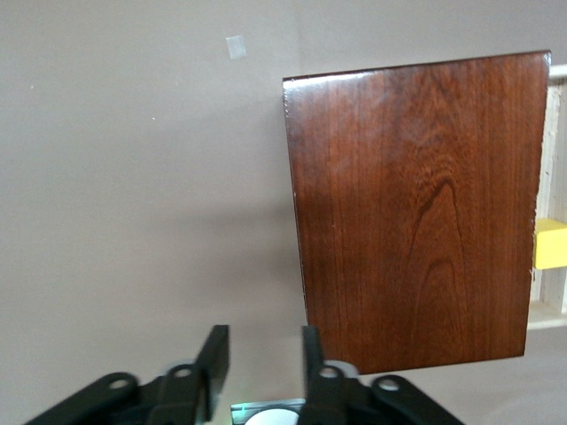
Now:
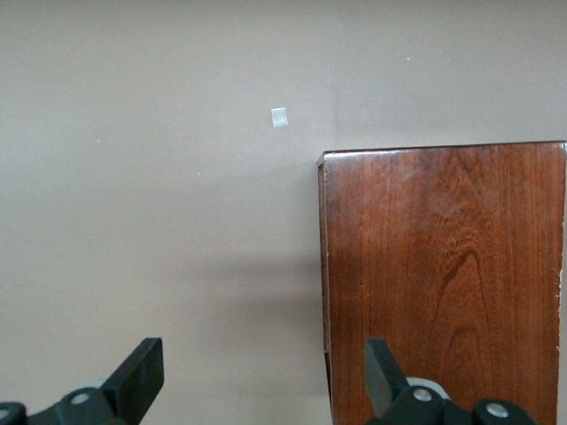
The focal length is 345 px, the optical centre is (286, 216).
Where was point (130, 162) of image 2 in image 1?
[74, 110]
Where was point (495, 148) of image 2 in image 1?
[473, 63]
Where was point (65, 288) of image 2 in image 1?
[25, 253]
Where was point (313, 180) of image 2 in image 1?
[279, 116]
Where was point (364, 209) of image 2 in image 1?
[331, 142]
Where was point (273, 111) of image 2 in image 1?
[228, 40]
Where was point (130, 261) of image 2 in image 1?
[92, 219]
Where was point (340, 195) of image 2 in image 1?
[304, 127]
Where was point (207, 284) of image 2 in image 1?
[178, 237]
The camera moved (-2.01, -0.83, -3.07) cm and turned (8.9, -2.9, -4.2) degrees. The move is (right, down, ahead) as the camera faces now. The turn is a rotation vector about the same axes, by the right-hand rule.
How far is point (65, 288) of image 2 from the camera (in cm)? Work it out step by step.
Same point in image 1: (25, 253)
Lens distortion: small
Corrected for the turn = (25, 253) rotated by (-8.9, 2.9, 4.2) degrees = (42, 287)
Disparity in x = 42 - 65 = -23 px
Pixels from centre = 42 - 286 = -244 px
Depth = (focal length · move right - pixels from centre · move ahead) / disparity = (345 · (-2.01) - (-244) · (-3.07)) / (-23) = (-693.45 - 749.08) / (-23) = -1442.53 / (-23) = 62.7 cm
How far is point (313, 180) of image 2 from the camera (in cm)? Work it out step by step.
Same point in image 1: (279, 116)
Lens distortion: small
Corrected for the turn = (279, 116) rotated by (-8.9, 2.9, 4.2) degrees = (302, 172)
Disparity in x = 302 - 313 = -11 px
Pixels from centre = 302 - 286 = 16 px
Depth = (focal length · move right - pixels from centre · move ahead) / disparity = (345 · (-2.01) - 16 · (-3.07)) / (-11) = (-693.45 - (-49.12)) / (-11) = -644.33 / (-11) = 58.6 cm
